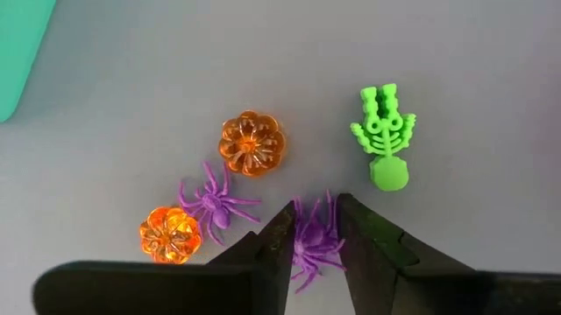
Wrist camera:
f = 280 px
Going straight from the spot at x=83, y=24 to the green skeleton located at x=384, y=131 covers 117 mm.
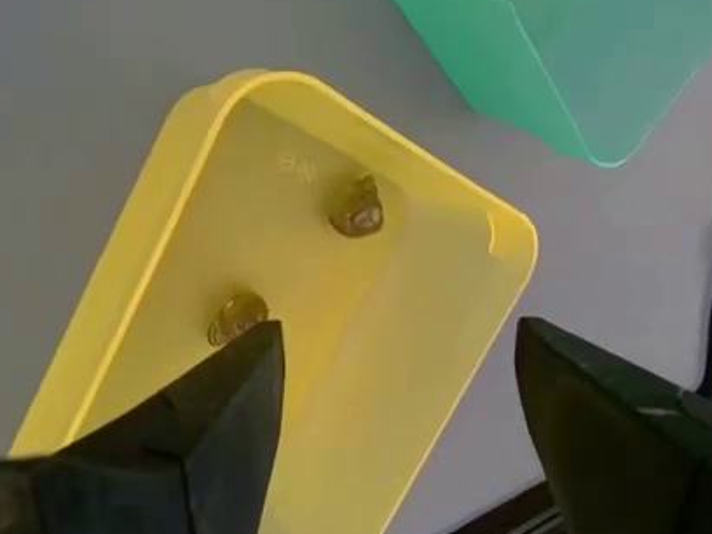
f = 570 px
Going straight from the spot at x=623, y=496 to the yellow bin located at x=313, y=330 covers 179 mm.
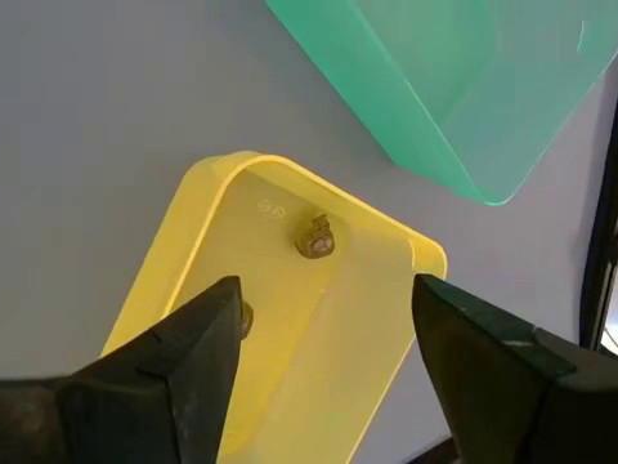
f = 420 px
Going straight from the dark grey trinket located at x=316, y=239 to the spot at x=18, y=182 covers 137 mm.
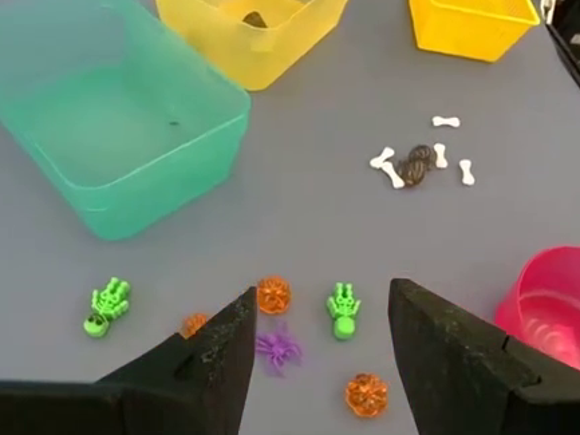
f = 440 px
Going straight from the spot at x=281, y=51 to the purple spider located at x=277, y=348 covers 242 mm.
